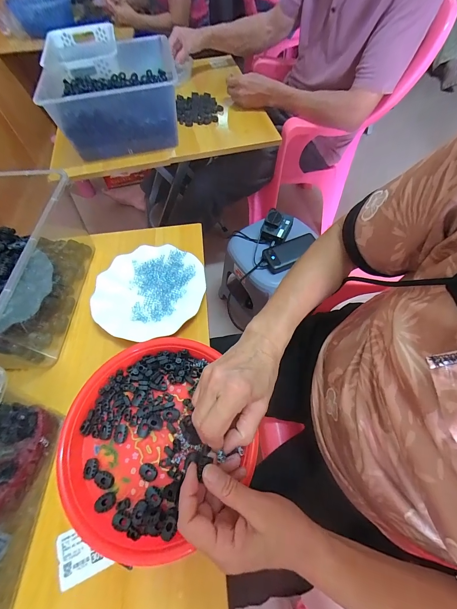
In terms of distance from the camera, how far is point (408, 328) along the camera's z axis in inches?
9.26

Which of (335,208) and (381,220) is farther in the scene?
(335,208)

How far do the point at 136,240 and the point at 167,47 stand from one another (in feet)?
1.812

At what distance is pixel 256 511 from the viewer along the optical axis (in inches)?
8.78

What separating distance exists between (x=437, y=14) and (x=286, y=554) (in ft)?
3.590

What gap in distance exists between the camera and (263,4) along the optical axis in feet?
4.614

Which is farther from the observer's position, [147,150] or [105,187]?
[105,187]

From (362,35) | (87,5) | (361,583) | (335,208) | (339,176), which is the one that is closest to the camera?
(361,583)

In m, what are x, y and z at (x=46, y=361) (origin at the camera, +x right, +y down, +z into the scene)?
(-0.286, 0.090, 0.411)

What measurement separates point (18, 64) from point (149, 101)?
1.309 meters

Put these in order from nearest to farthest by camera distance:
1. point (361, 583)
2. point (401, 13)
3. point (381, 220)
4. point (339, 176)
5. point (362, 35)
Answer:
point (361, 583), point (381, 220), point (401, 13), point (362, 35), point (339, 176)

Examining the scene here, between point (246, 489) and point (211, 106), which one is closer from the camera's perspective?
point (246, 489)

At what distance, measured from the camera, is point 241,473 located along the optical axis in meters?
0.260

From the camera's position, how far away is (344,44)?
0.707 metres

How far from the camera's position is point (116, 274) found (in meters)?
0.466

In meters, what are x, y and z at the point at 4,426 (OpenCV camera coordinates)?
(-0.271, 0.148, 0.317)

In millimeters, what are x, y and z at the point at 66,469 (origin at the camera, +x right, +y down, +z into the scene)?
(-196, 200, 317)

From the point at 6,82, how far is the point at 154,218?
88.0 cm

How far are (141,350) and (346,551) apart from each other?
0.316 meters

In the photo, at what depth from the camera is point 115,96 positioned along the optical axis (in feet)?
1.807

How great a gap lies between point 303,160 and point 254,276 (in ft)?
1.504

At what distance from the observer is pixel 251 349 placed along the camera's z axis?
287mm

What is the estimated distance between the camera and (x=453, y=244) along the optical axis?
0.212 meters
